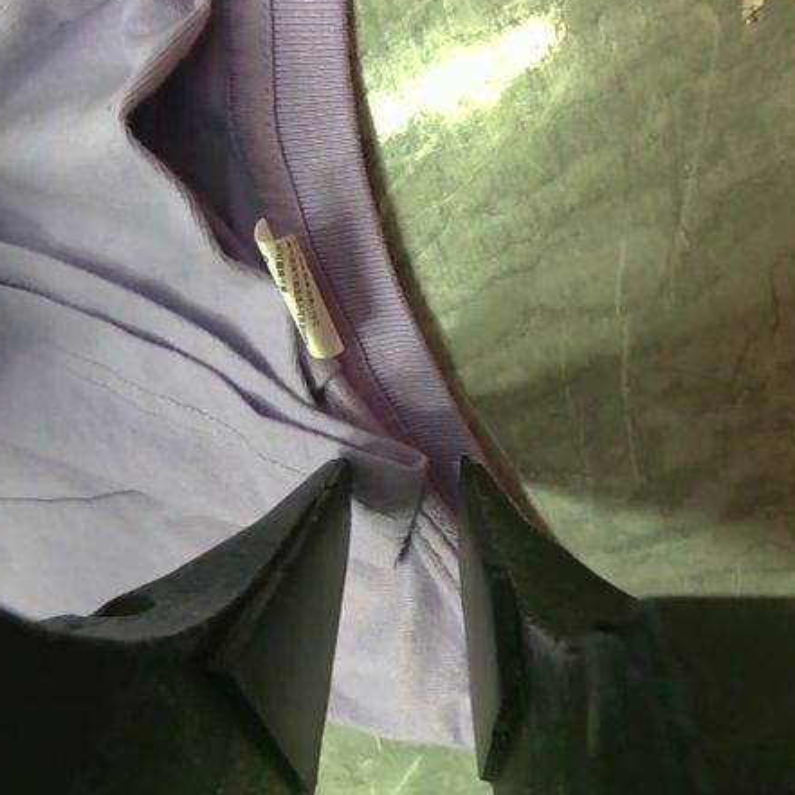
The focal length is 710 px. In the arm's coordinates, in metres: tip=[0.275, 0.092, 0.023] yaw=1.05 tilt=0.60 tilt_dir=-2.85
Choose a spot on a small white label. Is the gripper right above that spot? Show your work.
Small white label: at (282, 253)
Spot straight below the gripper: (403, 475)
Offset right in the image: about -0.021 m
Offset up in the image: about 0.047 m
Image right, in the arm's axes = (cos(yaw), sin(yaw)) = (cos(1.05), sin(1.05)) = (0.498, 0.867)
Image up, in the arm's axes = (-sin(yaw), cos(yaw)) = (-0.867, 0.498)
Move = offset right * image right + offset up * image up = -0.021 * (0.498, 0.867) + 0.047 * (-0.867, 0.498) = (-0.051, 0.005) m
Target = tip + move = (0.275, 0.092) + (-0.051, 0.005) = (0.224, 0.097) m
Distance to move = sqrt((-0.051)^2 + 0.005^2) = 0.051 m
Lined up (within 0.02 m)? 0.051 >= 0.02, so no
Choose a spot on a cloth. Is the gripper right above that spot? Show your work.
Cloth: at (82, 392)
Spot straight below the gripper: (403, 475)
Offset right in the image: about -0.093 m
Offset up in the image: about 0.000 m
Image right, in the arm's axes = (cos(yaw), sin(yaw)) = (cos(1.05), sin(1.05)) = (0.498, 0.867)
Image up, in the arm's axes = (-sin(yaw), cos(yaw)) = (-0.867, 0.498)
Move = offset right * image right + offset up * image up = -0.093 * (0.498, 0.867) + 0.000 * (-0.867, 0.498) = (-0.046, -0.081) m
Target = tip + move = (0.275, 0.092) + (-0.046, -0.081) = (0.229, 0.011) m
Distance to move = sqrt((-0.046)^2 + (-0.081)^2) = 0.093 m
Lined up (within 0.02 m)? 0.093 >= 0.02, so no
